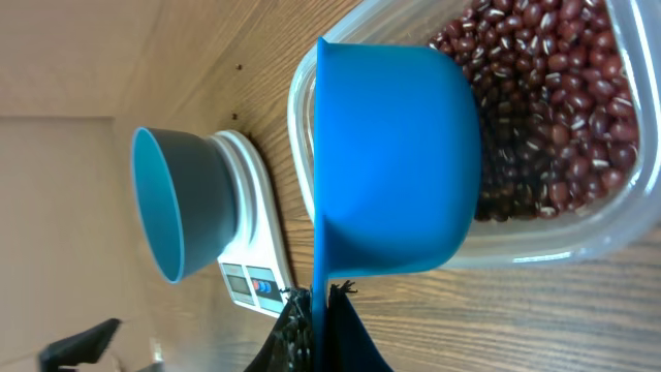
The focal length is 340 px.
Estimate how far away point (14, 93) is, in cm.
73.1
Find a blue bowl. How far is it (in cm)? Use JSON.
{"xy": [182, 185], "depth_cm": 29.6}
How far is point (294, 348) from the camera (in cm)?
6.1
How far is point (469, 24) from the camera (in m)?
0.14
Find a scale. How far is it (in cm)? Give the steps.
Position in the image: (253, 265)
Edge pixels: (222, 132), (265, 313)
Apparent size = √((265 − 222)² + (313 − 132)²) = 186 px
True size ≈ 21.5 cm
Distance = focal length × true size ÷ apparent size = 340 × 21.5 ÷ 186 = 39.3 cm
